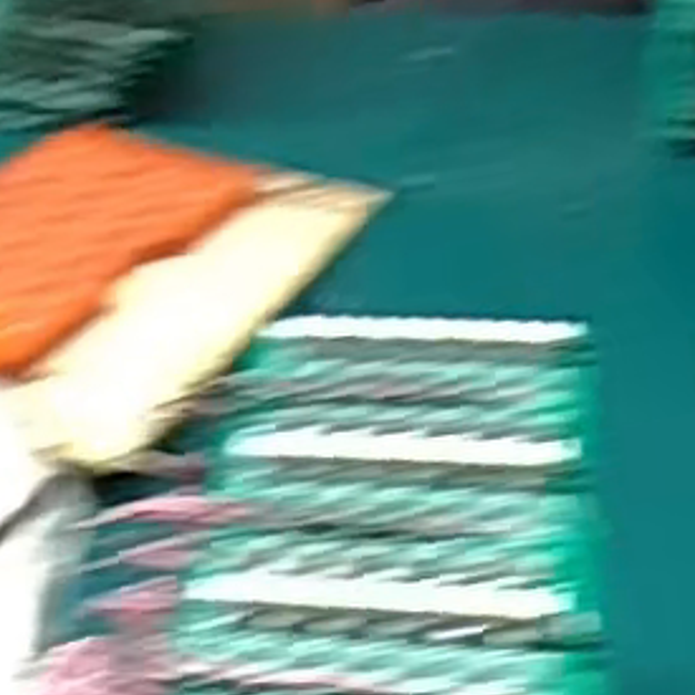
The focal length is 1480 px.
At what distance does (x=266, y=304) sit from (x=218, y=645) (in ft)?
1.28

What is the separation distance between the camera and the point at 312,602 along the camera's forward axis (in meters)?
0.40

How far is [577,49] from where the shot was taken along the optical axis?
1091 mm

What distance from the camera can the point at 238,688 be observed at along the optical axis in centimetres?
38.4

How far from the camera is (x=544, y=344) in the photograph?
0.50 meters

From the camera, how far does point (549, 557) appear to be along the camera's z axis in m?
0.42

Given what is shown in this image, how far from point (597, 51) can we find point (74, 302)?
49.2 centimetres

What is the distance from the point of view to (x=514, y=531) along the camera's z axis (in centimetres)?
42.6

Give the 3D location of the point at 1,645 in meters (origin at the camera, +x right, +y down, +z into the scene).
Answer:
(-0.136, 0.116, 0.562)

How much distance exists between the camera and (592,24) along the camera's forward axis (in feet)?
3.58

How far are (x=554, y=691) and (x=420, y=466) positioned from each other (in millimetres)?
94

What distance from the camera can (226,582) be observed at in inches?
16.04

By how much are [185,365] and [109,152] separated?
0.23 metres

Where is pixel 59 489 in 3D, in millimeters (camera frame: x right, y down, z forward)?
(-124, 61, 628)

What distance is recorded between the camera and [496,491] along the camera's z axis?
441mm

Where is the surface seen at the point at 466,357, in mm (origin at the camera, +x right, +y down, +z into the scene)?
(39, 4, 495)
